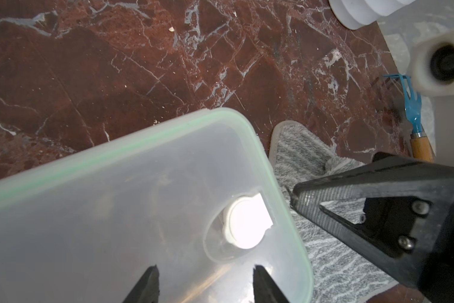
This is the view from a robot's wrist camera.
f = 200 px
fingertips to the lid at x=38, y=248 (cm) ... 12.5
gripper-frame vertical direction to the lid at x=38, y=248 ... down
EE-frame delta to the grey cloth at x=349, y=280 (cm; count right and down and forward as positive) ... [+17.5, +14.0, +9.4]
